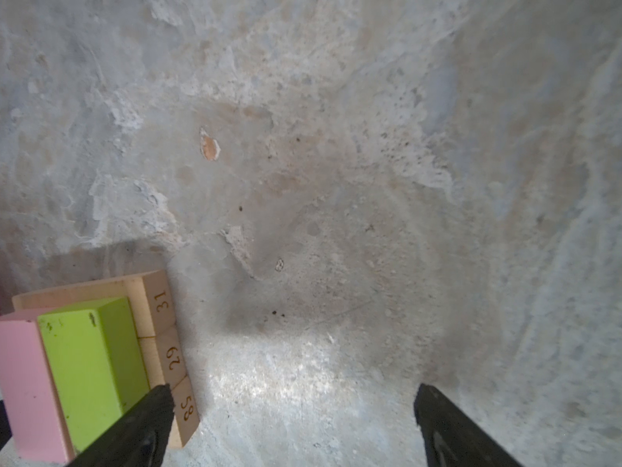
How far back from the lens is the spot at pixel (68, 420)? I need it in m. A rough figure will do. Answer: Estimated at 0.10 m.
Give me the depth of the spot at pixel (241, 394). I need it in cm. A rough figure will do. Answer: Depth: 12 cm.
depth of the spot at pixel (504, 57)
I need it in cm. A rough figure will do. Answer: I'd estimate 9 cm.
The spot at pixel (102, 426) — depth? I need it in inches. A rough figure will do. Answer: Estimated at 4 in.
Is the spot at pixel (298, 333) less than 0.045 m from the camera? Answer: no
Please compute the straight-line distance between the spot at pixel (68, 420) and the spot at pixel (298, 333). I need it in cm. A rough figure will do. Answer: Approximately 10 cm.
